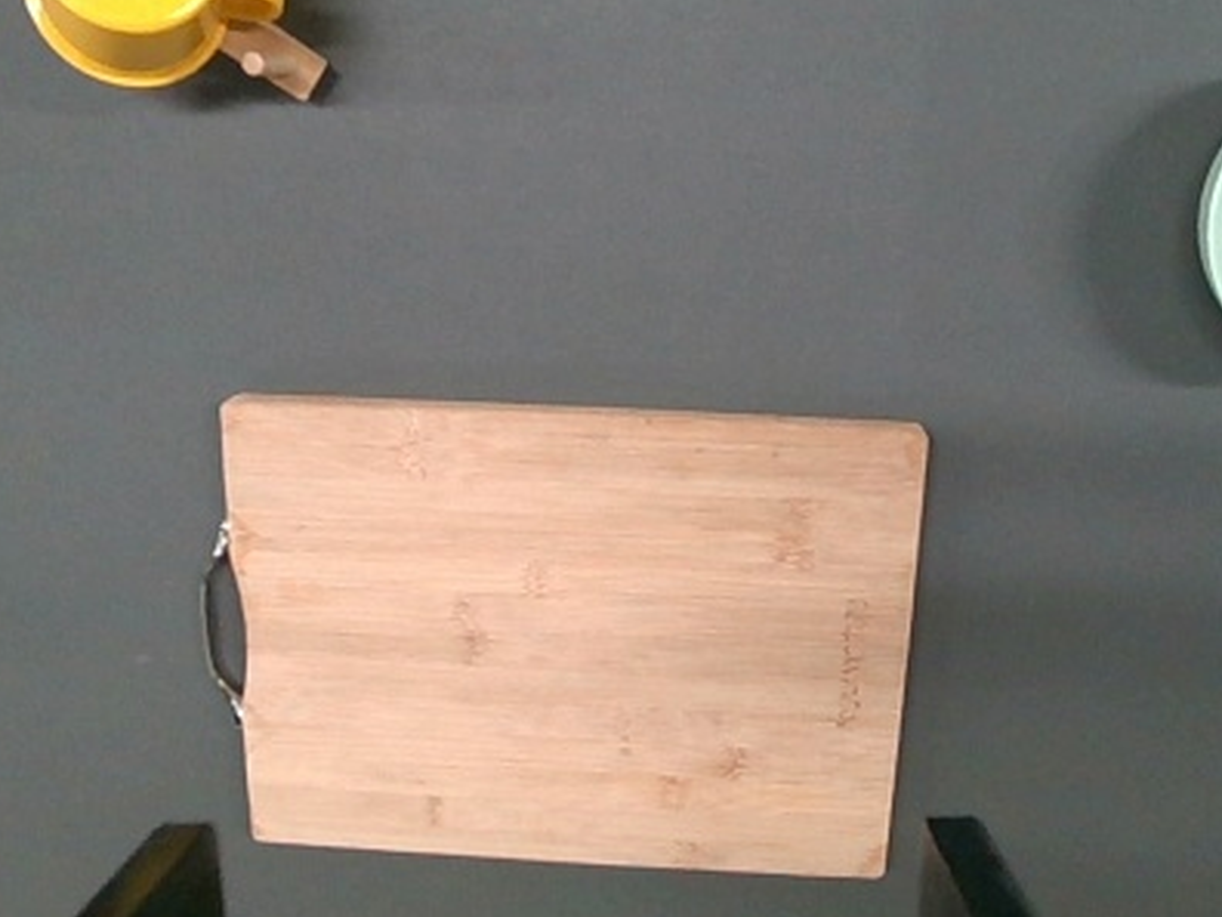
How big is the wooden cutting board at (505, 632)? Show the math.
Real size ≈ 32.4 cm
Edges: (244, 620), (904, 651)
Size in the image = √((904 − 244)² + (651 − 620)²) = 661 px
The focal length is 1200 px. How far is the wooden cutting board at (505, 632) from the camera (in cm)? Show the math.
Depth = focal length × real size / size in the image = 1200 × 32.4 / 661 = 58.8 cm
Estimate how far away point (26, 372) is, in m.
0.576
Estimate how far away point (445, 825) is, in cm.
61.7
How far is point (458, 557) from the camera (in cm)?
57.5
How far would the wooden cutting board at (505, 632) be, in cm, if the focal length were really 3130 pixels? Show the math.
Depth = focal length × real size / size in the image = 3130 × 32.4 / 661 = 153.4 cm
